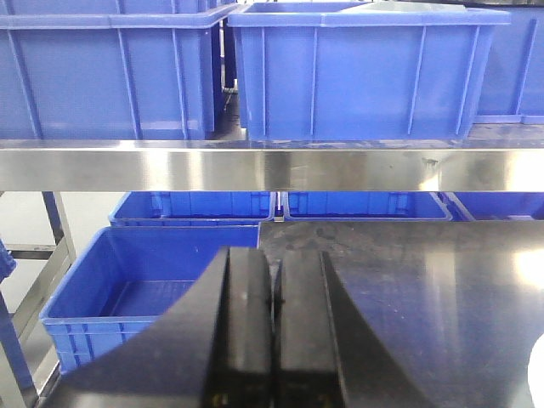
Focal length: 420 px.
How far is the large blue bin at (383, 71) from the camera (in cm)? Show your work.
Actual size ≈ 32.5 cm
Edge pixels: (238, 71), (483, 71)
Size in the image = 483 - 238 = 245 px
Distance from the camera = focal length · actual size / size in the image = 420 · 32.5 / 245 = 55.7 cm
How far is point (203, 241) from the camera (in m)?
1.100
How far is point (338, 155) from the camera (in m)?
0.531
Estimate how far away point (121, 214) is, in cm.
116.4
